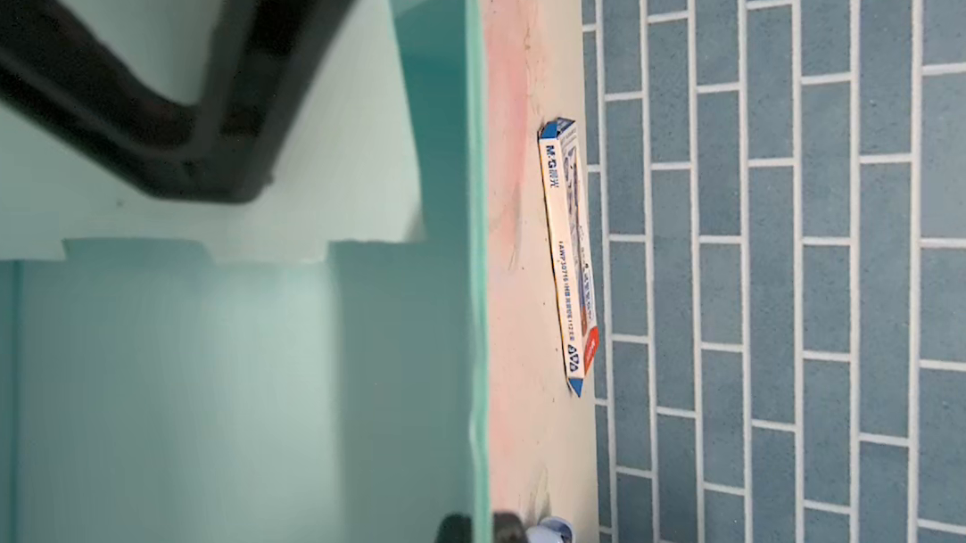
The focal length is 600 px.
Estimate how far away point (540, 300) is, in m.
0.432
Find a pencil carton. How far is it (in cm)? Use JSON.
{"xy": [562, 140], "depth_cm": 43.6}
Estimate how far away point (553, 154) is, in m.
0.425
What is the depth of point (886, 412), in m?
0.502
